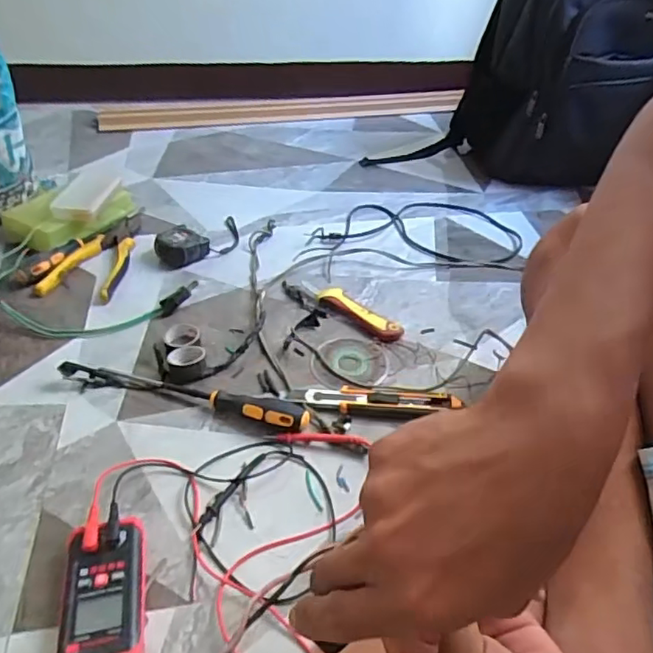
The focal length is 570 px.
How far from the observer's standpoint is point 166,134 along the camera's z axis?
1217mm

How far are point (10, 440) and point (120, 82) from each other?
3.238 feet

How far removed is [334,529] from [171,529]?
147 mm

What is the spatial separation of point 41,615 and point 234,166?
0.842 m

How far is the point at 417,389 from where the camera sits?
25.88 inches

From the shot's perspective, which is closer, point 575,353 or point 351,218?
point 575,353

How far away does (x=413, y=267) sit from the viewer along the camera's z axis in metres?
0.855

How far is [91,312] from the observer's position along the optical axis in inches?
30.45

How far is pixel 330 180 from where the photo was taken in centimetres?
108.6

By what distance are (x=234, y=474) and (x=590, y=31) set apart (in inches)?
32.81

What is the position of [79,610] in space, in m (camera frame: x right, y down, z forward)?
(-0.187, 0.215, 0.446)

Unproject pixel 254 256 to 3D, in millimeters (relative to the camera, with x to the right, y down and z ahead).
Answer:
(-108, -105, 865)

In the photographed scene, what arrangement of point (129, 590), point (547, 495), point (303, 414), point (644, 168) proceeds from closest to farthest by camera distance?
1. point (547, 495)
2. point (644, 168)
3. point (129, 590)
4. point (303, 414)

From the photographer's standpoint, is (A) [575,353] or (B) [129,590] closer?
(A) [575,353]

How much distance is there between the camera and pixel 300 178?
108.6 centimetres

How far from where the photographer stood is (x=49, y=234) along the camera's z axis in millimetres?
836

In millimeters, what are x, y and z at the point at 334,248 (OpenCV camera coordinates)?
(12, -120, 880)

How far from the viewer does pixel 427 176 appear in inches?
43.92

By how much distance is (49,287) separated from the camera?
2.570ft

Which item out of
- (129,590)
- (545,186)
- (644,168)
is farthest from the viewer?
(545,186)

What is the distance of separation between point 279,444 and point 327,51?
1301 millimetres

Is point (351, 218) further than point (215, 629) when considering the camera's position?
Yes

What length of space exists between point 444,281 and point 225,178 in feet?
1.572
